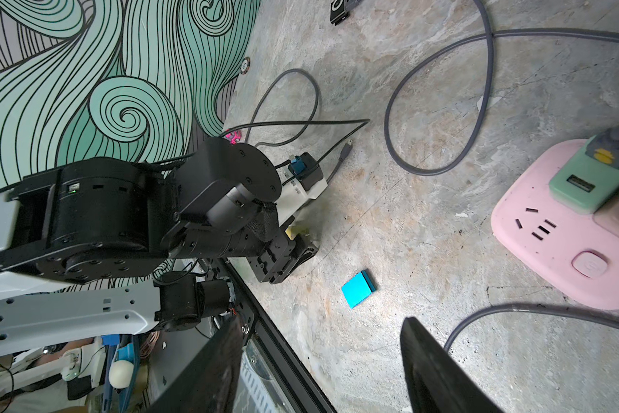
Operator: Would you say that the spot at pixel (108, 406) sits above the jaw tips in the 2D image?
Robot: no
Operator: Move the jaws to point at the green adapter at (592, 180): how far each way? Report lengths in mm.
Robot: 166 mm right and 27 mm up
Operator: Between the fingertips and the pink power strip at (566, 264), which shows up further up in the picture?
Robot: the pink power strip at (566, 264)
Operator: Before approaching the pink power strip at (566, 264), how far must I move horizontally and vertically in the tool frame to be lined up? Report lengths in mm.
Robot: 184 mm right and 38 mm down
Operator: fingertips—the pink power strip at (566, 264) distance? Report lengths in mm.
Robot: 204 mm
